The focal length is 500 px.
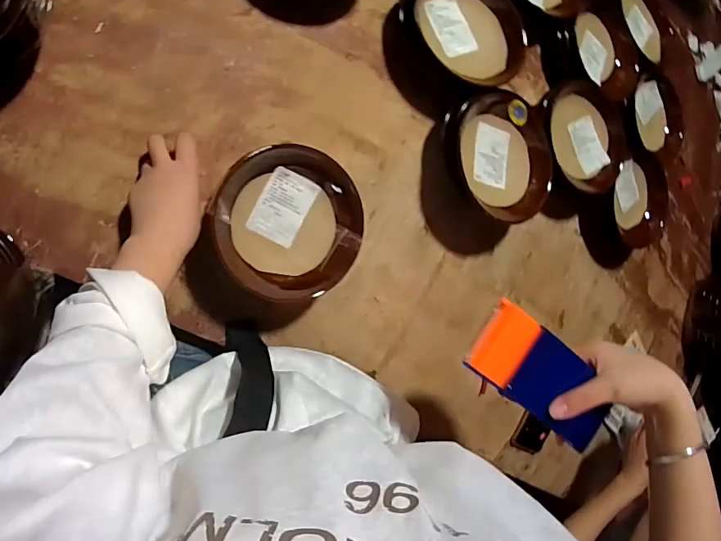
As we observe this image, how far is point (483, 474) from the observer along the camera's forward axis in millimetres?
343

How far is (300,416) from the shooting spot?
0.383 meters

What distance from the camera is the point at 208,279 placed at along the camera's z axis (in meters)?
0.504

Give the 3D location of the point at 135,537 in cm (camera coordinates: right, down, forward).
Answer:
(-11.7, 14.4, 22.3)

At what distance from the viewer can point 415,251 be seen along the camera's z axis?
59.9cm

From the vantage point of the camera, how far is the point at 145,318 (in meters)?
0.334

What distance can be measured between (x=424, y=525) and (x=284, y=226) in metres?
0.327

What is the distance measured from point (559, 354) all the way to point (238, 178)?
11.92 inches

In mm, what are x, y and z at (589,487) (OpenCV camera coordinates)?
(469, 385, 839)

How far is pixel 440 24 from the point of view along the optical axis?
1.713 ft

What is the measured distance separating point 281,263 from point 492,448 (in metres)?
0.448

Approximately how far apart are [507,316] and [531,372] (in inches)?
1.83

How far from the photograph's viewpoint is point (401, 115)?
0.570m

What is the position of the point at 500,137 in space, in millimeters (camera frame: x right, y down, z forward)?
(173, -160, 573)

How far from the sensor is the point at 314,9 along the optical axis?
51.6cm

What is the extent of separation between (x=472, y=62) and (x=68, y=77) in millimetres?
432

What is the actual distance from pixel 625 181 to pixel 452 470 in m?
0.572

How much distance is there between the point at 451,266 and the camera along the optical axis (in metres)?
0.622
